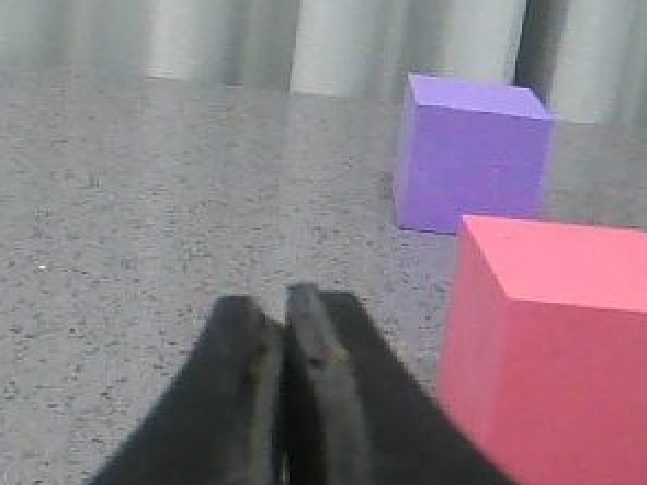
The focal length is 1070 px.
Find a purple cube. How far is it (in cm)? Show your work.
Pixel: (477, 137)
Opposite edges: (400, 149), (542, 167)
Size in the image = √((542 − 400)² + (167 − 149)²) = 143 px
Actual size ≈ 6.3 cm
Depth = focal length × actual size ÷ size in the image = 1070 × 6.3 ÷ 143 = 47.1 cm
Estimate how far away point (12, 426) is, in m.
0.306
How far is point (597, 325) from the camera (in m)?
0.284
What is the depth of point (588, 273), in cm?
30.2
